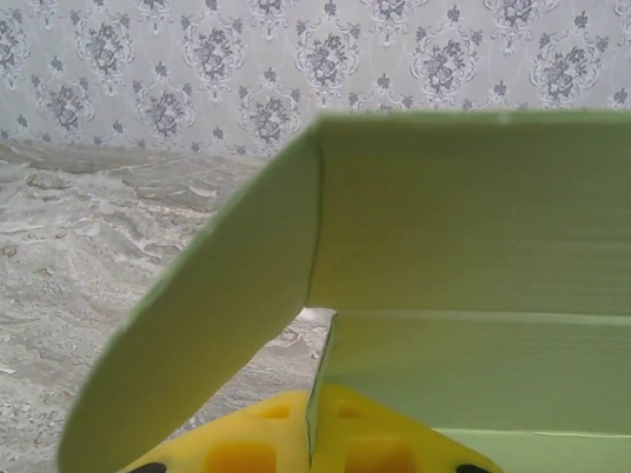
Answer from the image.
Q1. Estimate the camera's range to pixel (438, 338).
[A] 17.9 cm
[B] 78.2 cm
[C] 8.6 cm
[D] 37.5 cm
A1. C

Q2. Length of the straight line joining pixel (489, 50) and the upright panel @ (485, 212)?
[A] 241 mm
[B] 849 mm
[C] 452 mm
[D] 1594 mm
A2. C

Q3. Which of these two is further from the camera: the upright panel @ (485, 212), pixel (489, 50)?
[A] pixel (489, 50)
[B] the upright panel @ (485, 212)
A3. A

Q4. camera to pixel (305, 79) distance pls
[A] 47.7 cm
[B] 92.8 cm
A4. A

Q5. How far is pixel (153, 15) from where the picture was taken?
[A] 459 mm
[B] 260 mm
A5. A

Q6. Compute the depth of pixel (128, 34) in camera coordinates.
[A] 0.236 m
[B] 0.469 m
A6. B

